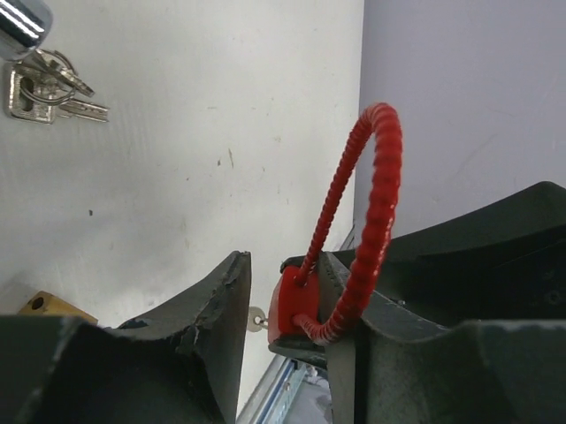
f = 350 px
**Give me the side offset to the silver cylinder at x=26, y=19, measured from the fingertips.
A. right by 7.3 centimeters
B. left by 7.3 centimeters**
B

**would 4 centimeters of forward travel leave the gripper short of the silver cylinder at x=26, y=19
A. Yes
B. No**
B

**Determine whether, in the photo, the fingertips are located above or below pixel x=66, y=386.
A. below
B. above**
B

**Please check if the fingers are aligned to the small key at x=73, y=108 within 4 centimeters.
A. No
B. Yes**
A

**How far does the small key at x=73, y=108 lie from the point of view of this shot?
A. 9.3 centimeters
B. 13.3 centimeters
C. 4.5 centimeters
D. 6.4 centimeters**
B

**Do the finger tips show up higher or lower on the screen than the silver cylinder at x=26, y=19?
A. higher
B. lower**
B

